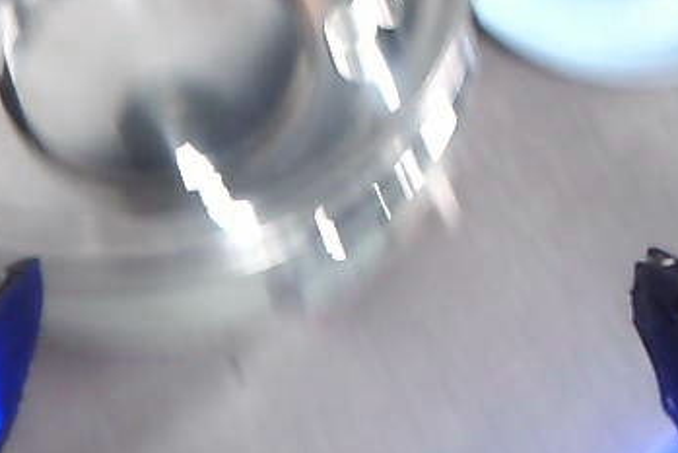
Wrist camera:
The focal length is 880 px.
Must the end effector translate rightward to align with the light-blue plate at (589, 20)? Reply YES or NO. YES.
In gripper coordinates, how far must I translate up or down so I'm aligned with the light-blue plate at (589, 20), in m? down 0.047
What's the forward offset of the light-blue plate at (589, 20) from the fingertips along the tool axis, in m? 0.325
